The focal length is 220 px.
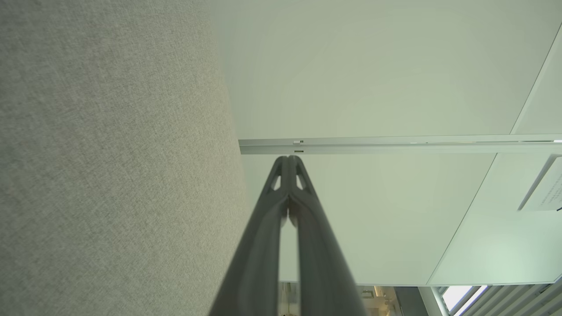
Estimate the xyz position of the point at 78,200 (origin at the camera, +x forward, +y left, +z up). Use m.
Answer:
(0.129, 0.130, -0.032)

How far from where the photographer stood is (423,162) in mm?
768

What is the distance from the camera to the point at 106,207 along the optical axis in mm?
148

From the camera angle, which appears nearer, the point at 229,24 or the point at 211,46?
the point at 211,46

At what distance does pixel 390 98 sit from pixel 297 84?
0.966 ft

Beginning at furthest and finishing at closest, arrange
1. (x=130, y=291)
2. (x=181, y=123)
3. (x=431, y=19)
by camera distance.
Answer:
(x=431, y=19) > (x=181, y=123) > (x=130, y=291)

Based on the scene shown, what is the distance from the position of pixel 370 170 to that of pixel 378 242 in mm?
425

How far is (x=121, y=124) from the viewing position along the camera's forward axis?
161mm

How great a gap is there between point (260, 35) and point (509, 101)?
0.802 m

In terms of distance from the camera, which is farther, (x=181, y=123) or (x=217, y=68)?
(x=217, y=68)

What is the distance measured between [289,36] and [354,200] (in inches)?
26.55

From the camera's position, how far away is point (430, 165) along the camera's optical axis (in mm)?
773

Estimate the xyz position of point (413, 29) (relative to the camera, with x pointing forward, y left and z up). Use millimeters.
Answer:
(565, -357, 328)

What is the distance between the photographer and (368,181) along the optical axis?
839 millimetres

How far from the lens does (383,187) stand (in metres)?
0.846

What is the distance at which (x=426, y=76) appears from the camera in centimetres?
62.4

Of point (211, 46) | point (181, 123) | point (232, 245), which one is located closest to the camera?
point (181, 123)

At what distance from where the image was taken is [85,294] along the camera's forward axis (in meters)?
0.132

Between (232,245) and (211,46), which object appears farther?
(232,245)

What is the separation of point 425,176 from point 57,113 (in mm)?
966

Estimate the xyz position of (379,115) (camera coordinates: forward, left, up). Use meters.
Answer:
(0.694, -0.318, 0.115)

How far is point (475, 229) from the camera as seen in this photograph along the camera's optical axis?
0.912 metres

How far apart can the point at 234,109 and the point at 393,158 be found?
0.596 meters
